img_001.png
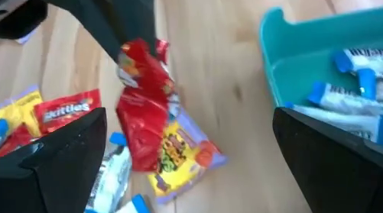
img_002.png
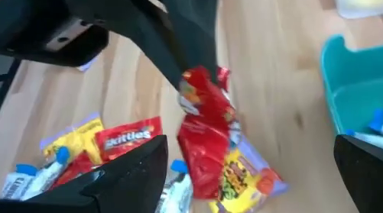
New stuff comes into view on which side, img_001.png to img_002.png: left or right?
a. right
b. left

b

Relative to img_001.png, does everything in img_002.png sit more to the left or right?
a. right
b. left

a

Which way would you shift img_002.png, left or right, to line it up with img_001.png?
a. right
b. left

b

